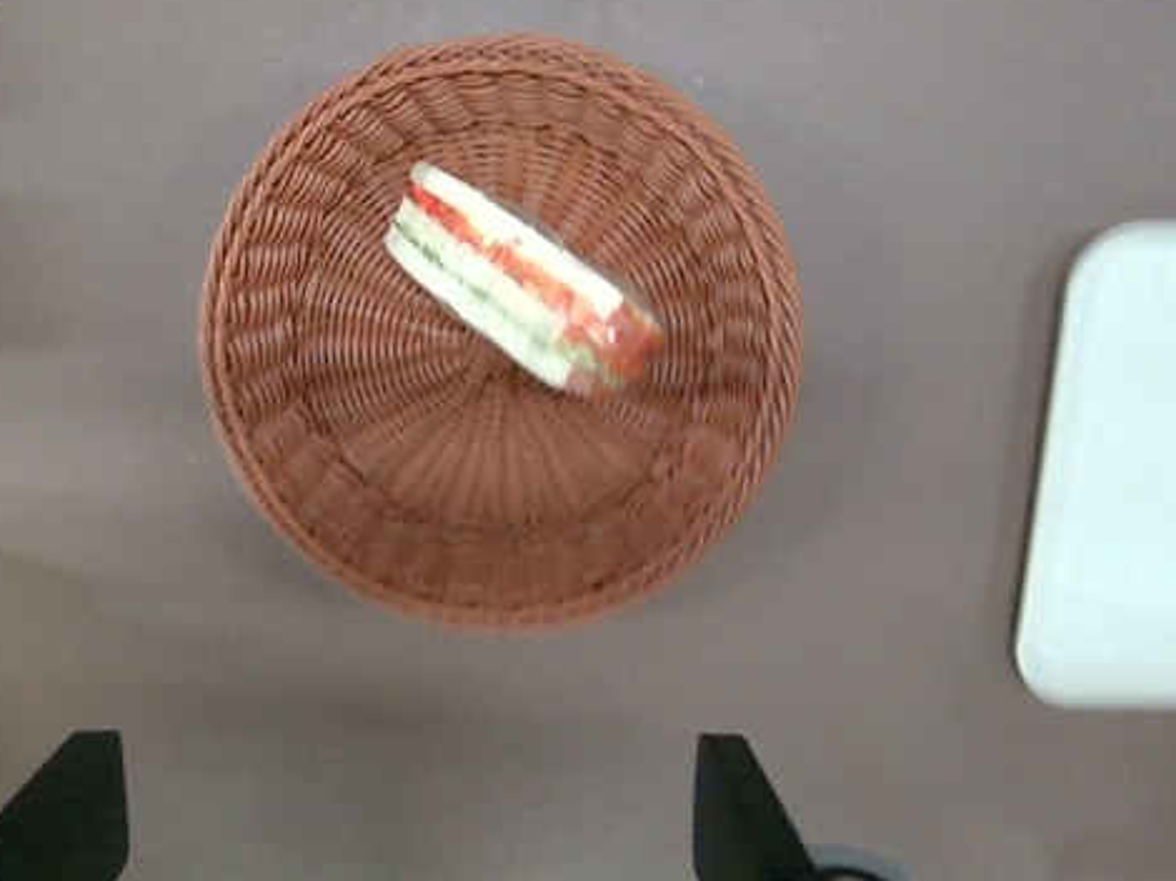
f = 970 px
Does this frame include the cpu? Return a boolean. false
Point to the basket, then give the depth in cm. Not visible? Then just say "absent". 341,481, 52.9 centimeters
